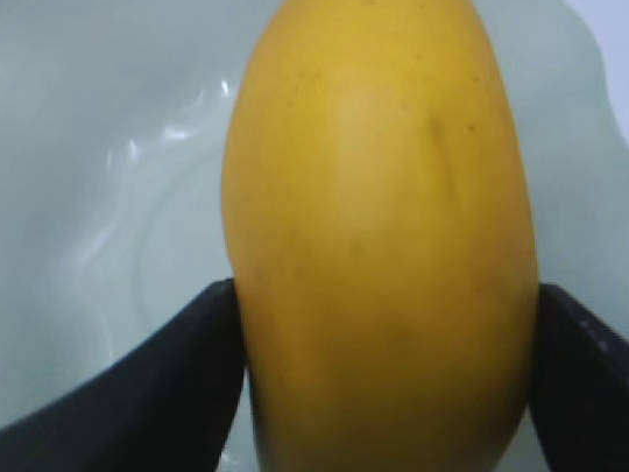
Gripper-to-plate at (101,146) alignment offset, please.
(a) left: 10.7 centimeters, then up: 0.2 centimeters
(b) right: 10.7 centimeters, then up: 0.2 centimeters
(a)
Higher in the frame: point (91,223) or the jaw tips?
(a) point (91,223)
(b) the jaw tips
(a)
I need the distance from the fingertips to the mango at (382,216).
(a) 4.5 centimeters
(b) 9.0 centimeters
(a)
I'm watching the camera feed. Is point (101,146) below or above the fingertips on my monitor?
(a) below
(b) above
(b)
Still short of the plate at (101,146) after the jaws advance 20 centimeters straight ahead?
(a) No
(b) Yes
(a)
